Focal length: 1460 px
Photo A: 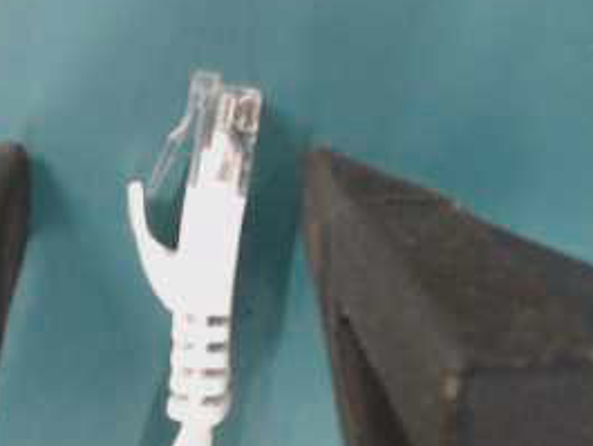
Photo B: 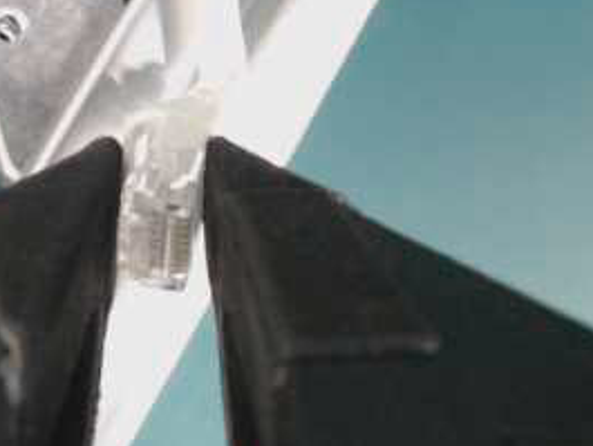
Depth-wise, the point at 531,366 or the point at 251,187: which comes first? The point at 531,366 is nearer.
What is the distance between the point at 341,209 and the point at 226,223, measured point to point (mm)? 11 mm
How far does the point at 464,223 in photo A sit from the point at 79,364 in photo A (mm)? They're about 60 mm apart.
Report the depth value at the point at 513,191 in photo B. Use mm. About 240 mm.
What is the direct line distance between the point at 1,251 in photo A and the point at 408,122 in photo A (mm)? roughly 52 mm
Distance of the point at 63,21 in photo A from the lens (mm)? The camera is 162 mm from the point at 63,21 in photo A.
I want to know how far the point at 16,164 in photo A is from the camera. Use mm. 144 mm.
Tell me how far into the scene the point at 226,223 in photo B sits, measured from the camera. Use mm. The camera is 130 mm from the point at 226,223 in photo B.
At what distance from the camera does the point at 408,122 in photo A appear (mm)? It's about 167 mm away.
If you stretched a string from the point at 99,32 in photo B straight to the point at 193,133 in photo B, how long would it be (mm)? Somewhere around 44 mm.
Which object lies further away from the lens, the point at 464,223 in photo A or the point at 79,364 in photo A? It would be the point at 79,364 in photo A.
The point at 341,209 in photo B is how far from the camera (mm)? About 126 mm from the camera.
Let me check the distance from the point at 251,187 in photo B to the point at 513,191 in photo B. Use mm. approx 115 mm
